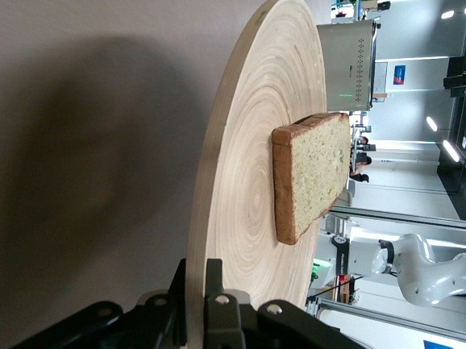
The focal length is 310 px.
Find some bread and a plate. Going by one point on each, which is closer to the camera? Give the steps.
Bread: pixel (310, 176), depth ≈ 30.2 cm
Plate: pixel (243, 196), depth ≈ 23.0 cm
Compare the depths: 23.0 < 30.2
Answer: plate
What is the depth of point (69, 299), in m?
0.190
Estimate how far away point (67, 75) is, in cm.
17.9
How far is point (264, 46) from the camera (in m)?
0.204
